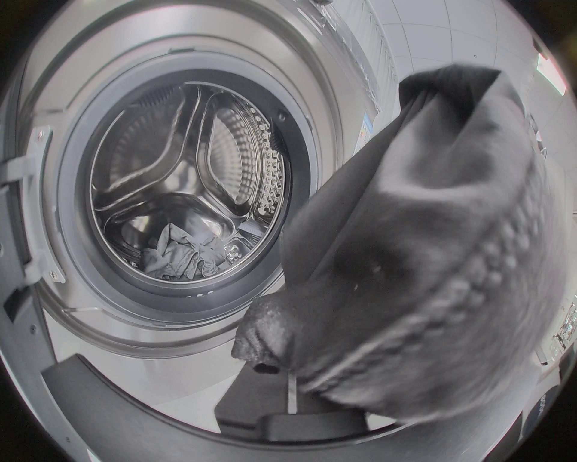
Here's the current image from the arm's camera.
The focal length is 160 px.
**In this picture, how far from the camera is the spot at [212, 108] in centimeters?**
31.7 cm.

**Camera-wise, the drum at [235, 149] or the spot at [182, 240], which is closer?**
The spot at [182, 240].

**depth of the spot at [188, 361]
Use centimeters.**
18.6 cm.

**Depth check: which is nearer the camera, the spot at [172, 144] or the spot at [174, 284]?**
The spot at [174, 284].

**How far back from the lens is the spot at [214, 222] in centimeters?**
47.4 cm.

**What depth does the camera see the spot at [233, 186] at in centimeters?**
46.2 cm.

**Next, the distance between the spot at [174, 284] and the spot at [212, 108]. Use centimeters.**
42.3 cm.

